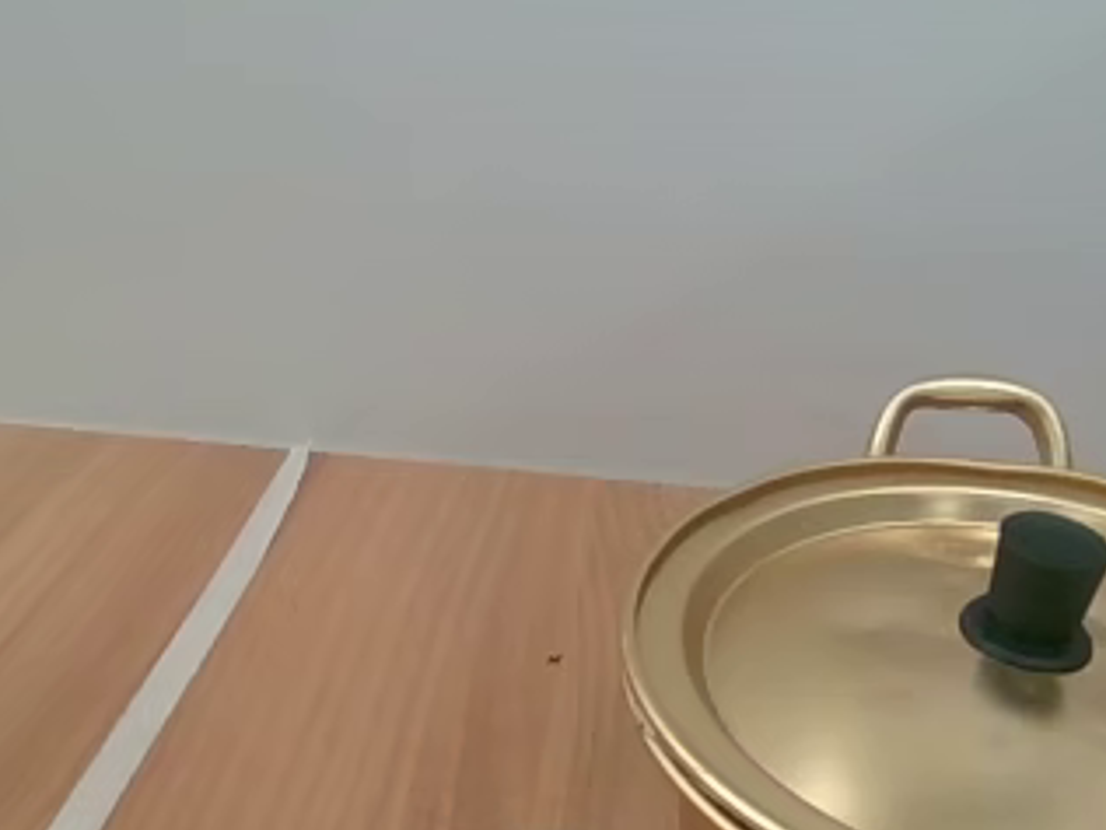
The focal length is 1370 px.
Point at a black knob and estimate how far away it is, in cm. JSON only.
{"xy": [1037, 590], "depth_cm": 26.8}
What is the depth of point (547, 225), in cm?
45.2
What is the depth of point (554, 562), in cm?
44.5
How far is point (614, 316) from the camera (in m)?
0.47
